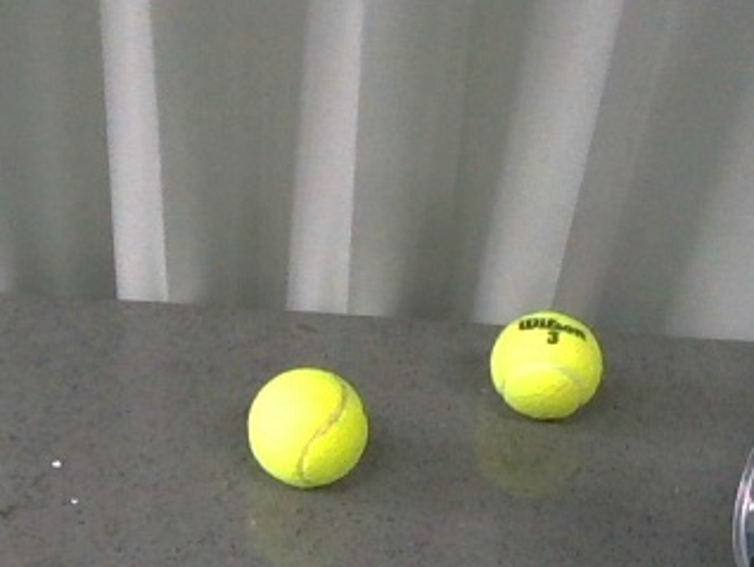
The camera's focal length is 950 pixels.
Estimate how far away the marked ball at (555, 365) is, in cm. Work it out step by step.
Physical size ≈ 6.7 cm
Opposite edges: (491, 365), (601, 365)
Size in pixels = 601 - 491 = 110 px
Distance = focal length * physical size / size in pixels = 950 * 6.7 / 110 = 57.9 cm
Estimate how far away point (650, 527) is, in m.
0.52
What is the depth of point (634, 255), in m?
0.70
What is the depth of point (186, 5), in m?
0.60
